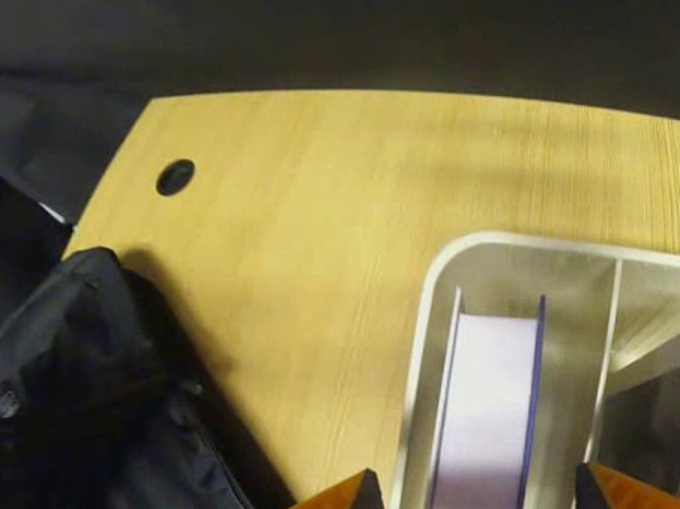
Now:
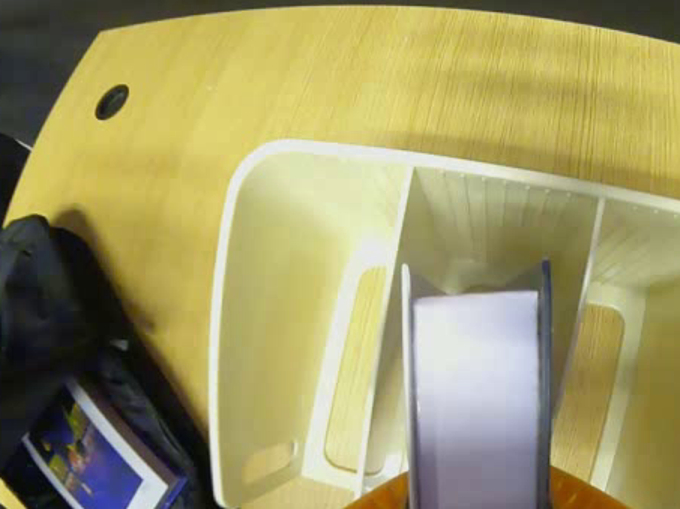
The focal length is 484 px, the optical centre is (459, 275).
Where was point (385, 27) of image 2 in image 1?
[475, 117]
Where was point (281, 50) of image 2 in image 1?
[373, 134]
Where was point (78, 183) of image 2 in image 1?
[147, 254]
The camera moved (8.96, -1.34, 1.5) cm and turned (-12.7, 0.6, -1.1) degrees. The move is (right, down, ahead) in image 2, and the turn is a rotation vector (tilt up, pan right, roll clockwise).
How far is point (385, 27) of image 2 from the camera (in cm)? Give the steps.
In image 1: (475, 117)
Lens distortion: too large to triangulate
Depth by eye: about 41.6 cm
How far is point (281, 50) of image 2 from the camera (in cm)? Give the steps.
In image 1: (373, 134)
Lens distortion: too large to triangulate
Depth by eye: about 42.3 cm
